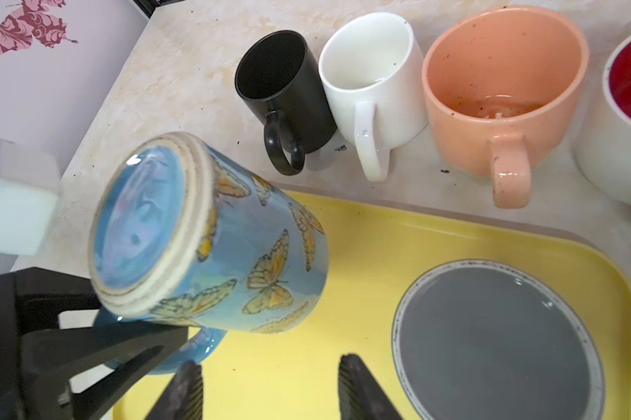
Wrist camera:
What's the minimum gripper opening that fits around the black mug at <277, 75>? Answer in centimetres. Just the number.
6.8
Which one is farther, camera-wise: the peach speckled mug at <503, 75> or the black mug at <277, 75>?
black mug
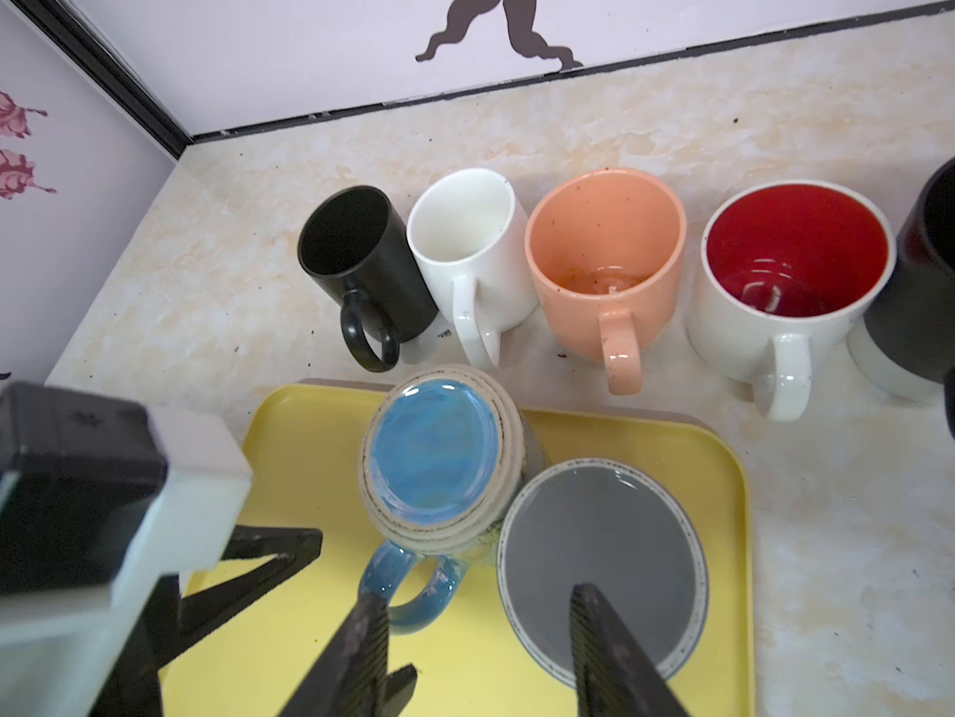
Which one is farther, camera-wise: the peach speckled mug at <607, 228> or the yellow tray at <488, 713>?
peach speckled mug
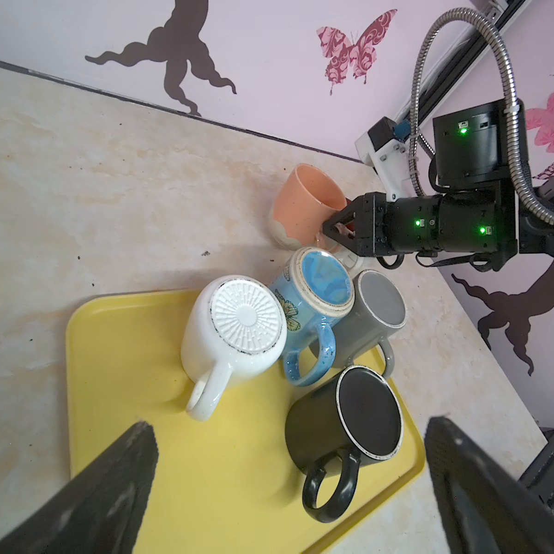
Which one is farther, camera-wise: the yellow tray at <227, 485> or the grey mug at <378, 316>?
grey mug
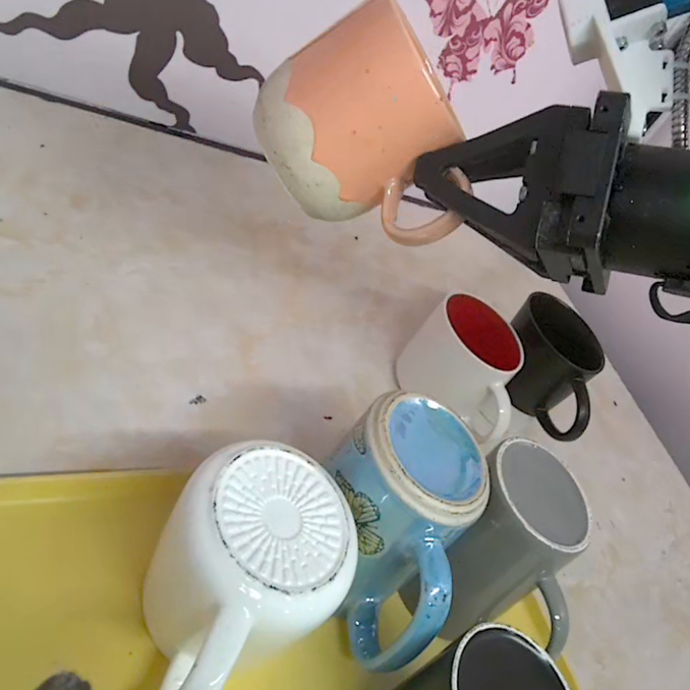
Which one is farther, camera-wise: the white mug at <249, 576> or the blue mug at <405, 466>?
blue mug
